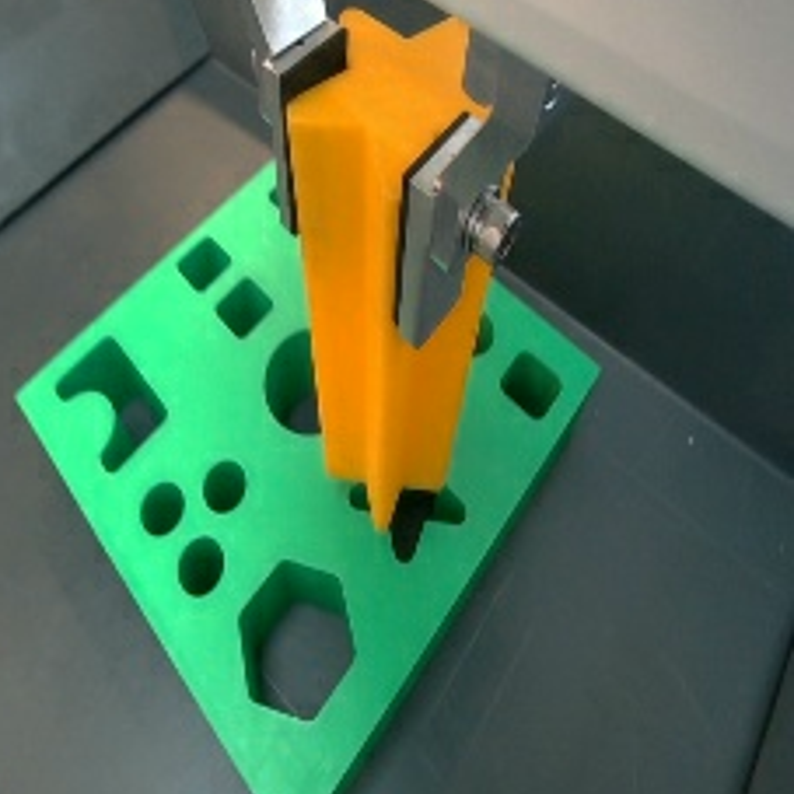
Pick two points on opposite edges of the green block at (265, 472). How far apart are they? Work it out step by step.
True size ≈ 24.0 cm
Endpoints: (67, 346), (462, 598)
Size in the image = √((462 - 67)² + (598 - 346)²) = 469 px
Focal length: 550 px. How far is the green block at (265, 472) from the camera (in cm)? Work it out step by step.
Depth = focal length · true size / size in the image = 550 · 24.0 / 469 = 28.1 cm
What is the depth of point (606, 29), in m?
0.069
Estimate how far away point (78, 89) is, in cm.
45.8
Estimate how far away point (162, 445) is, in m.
0.284
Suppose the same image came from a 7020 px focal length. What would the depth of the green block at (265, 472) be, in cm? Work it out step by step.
Depth = focal length · true size / size in the image = 7020 · 24.0 / 469 = 359.2 cm
